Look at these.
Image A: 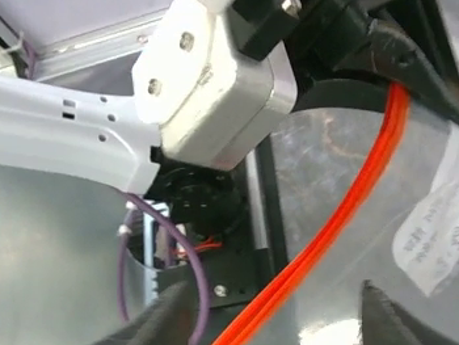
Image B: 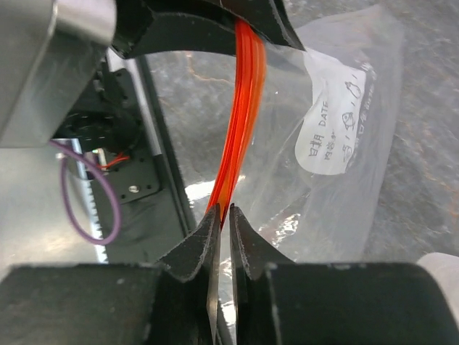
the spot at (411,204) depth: 0.34 m
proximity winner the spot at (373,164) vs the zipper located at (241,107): The zipper located at (241,107)
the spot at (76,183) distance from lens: 0.42 m
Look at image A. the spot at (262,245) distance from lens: 0.50 m
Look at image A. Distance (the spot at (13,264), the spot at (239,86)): 0.53 m
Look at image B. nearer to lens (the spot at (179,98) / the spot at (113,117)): The spot at (113,117)
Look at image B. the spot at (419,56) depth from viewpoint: 0.36 m
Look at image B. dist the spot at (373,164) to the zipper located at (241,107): 0.28 m
